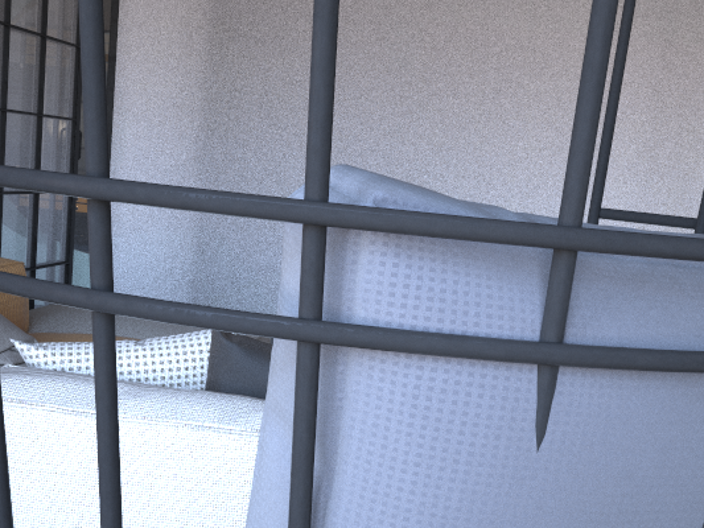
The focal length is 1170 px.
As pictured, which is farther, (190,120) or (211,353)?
(190,120)

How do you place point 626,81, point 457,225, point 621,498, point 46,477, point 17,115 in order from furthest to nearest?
point 626,81
point 17,115
point 46,477
point 621,498
point 457,225

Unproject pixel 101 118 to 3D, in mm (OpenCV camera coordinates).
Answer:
(-125, -72, 603)

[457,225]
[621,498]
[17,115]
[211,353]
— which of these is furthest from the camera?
[17,115]

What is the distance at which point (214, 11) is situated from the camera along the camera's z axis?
7.25 m

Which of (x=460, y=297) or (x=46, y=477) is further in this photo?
(x=46, y=477)

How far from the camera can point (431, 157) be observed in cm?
713

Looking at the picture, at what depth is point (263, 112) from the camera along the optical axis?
7.25m

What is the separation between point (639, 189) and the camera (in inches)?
274

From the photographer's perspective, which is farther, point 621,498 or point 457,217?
point 621,498

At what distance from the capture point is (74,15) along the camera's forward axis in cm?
624

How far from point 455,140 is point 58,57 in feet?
7.66

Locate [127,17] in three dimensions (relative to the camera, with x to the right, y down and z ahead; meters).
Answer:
(-1.34, -1.47, 7.32)

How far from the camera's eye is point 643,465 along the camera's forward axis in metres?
0.60

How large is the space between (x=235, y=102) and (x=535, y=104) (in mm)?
1811

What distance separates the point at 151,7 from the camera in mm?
7300

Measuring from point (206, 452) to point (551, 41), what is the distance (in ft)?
17.7

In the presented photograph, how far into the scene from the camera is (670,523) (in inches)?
24.1

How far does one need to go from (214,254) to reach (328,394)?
681 centimetres

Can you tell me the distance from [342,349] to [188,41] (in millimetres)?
6903

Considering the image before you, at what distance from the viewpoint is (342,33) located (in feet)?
23.5

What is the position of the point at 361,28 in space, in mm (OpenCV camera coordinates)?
(61, -1399, 7134)

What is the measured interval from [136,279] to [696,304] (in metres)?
6.98
